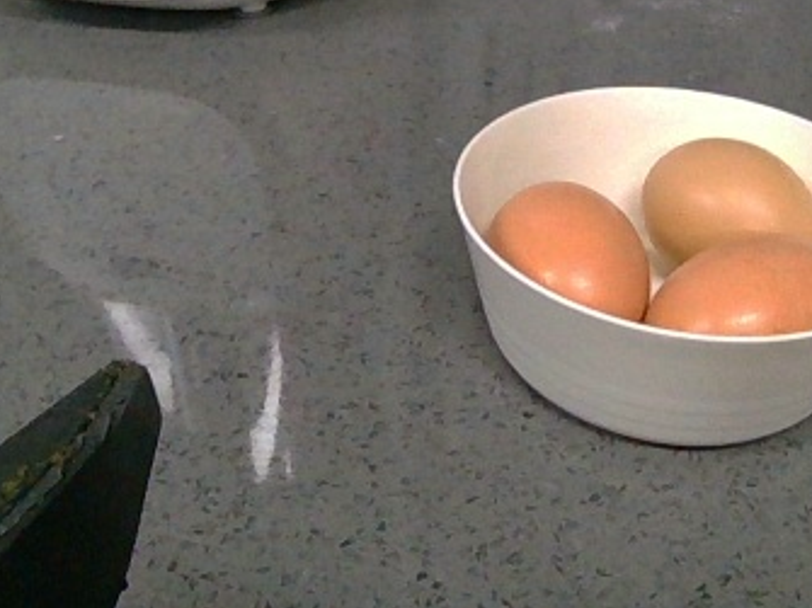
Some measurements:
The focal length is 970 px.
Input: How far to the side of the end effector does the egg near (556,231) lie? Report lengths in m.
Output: That's 0.018m to the right.
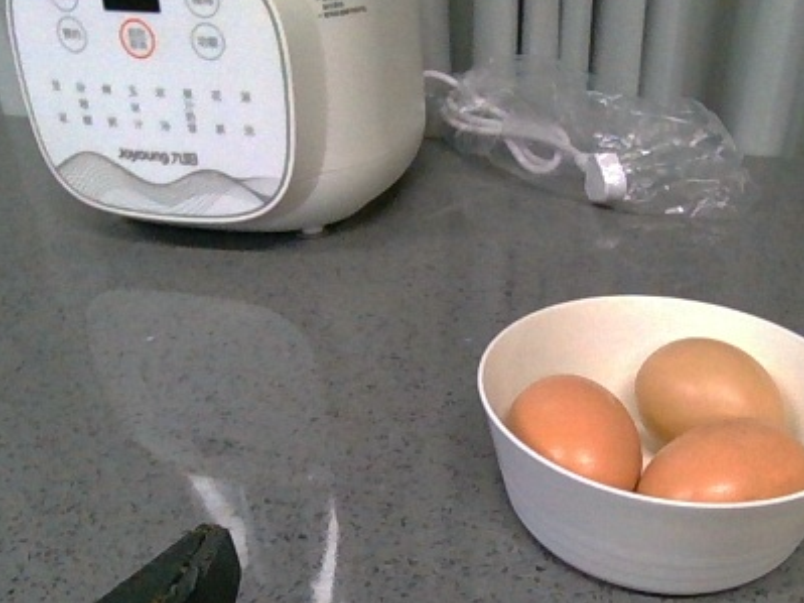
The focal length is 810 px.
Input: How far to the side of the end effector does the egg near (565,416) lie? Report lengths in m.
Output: That's 0.016m to the right.
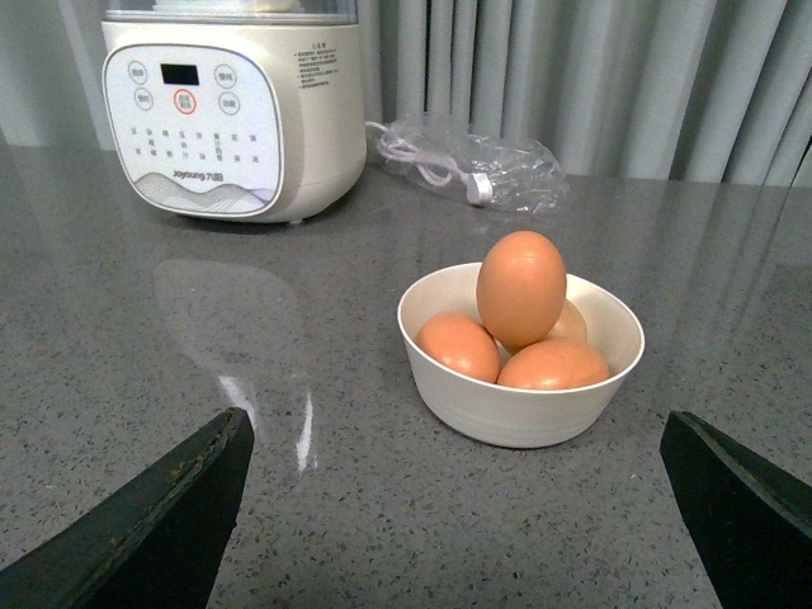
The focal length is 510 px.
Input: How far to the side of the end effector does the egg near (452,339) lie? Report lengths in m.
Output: That's 0.014m to the right.
